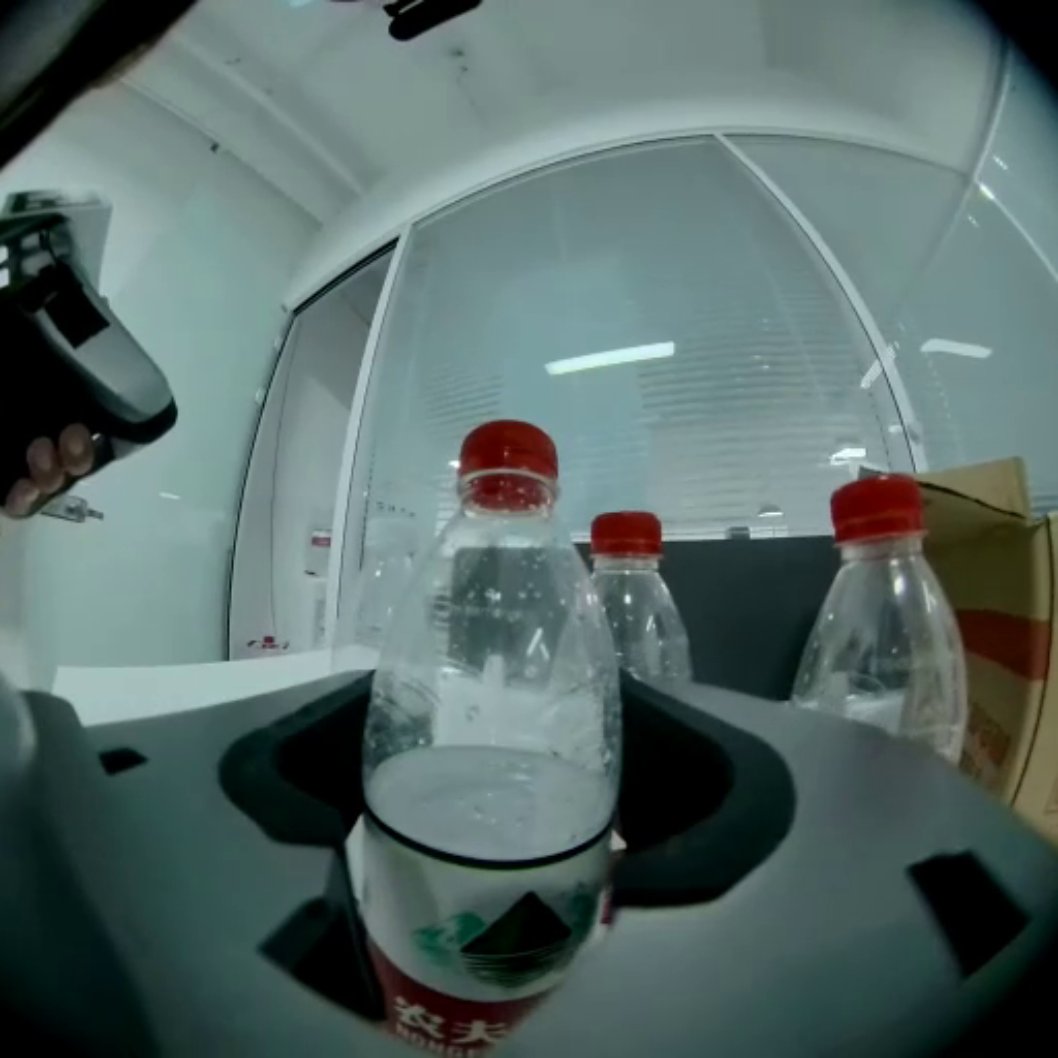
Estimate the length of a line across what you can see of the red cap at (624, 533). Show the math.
Actual size ~ 3.0 cm
Endpoints: (592, 533), (660, 533)
Size in the image = 660 - 592 = 68 px
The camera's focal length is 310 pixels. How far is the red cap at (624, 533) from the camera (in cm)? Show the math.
Distance = focal length * actual size / size in the image = 310 * 3.0 / 68 = 13.7 cm
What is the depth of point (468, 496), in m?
0.102
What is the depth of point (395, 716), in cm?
7.3
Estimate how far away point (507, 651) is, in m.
0.072
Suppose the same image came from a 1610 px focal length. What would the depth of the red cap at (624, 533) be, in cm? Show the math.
Distance = focal length * actual size / size in the image = 1610 * 3.0 / 68 = 71.0 cm
